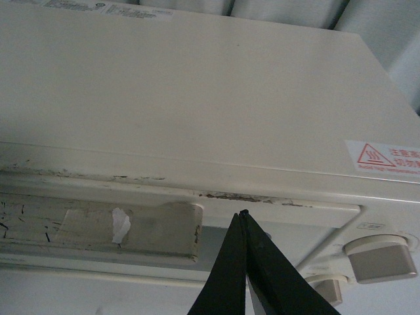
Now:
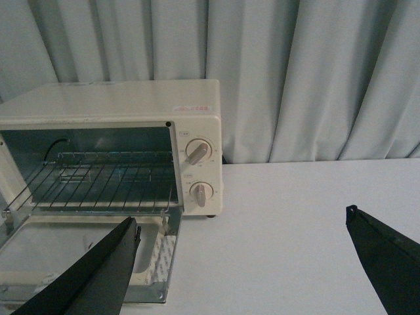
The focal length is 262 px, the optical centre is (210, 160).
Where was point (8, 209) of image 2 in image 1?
out of view
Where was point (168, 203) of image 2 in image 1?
hidden
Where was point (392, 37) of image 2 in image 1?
out of view
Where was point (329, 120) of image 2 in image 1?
out of view
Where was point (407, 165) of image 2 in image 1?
out of view
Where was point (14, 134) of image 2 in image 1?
out of view
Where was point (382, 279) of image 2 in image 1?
on the gripper
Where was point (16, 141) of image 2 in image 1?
out of view
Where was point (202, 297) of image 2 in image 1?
out of view
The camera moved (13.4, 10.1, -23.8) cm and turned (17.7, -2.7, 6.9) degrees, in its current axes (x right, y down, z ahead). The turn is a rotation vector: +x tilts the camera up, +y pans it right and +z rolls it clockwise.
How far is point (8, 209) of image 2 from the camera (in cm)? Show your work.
Same point in image 1: out of view, so can't triangulate
Depth ~ 43.5 cm
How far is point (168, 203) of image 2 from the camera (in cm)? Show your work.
Same point in image 1: hidden, so can't triangulate
Depth ~ 42.5 cm
